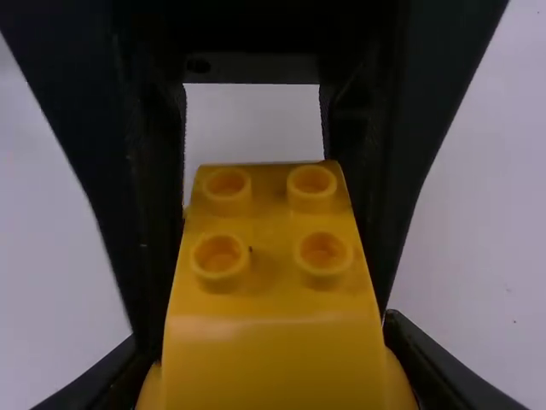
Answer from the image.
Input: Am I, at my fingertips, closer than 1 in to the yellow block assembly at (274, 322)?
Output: no
